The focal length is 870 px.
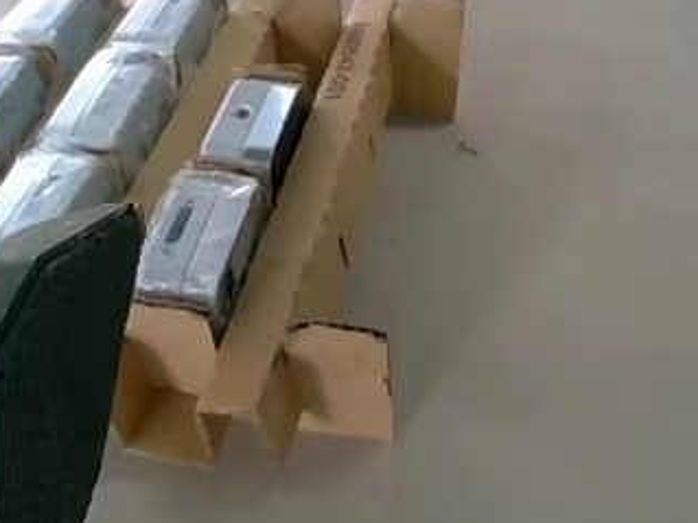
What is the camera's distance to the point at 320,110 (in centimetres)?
26.6

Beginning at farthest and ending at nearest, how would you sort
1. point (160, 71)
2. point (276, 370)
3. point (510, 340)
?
point (160, 71)
point (510, 340)
point (276, 370)

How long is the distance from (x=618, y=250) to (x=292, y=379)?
11.1 cm

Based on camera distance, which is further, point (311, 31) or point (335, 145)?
point (311, 31)

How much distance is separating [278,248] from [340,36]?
0.344 ft

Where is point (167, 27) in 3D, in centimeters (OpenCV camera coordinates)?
(-6.2, -8.0, 28.4)

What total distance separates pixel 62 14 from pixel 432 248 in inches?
6.15

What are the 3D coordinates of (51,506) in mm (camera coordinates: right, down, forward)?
(-26, 22, 78)

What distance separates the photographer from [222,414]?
0.201m

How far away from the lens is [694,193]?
275 millimetres

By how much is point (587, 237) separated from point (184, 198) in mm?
124

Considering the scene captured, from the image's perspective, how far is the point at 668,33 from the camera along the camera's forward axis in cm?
33.5

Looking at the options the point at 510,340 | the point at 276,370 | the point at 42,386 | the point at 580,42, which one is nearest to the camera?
the point at 42,386

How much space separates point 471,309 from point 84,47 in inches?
6.58

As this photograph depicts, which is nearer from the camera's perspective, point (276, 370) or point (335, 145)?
point (276, 370)

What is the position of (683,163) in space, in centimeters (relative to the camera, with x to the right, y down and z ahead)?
(11.3, -3.3, 28.5)

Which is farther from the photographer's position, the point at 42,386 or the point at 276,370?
the point at 276,370

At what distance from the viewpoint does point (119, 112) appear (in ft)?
0.845

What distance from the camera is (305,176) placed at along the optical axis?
24.8cm

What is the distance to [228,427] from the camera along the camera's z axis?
0.228 m

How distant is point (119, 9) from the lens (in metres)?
0.320

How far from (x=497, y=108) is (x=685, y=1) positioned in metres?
0.107

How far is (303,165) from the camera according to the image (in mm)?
251
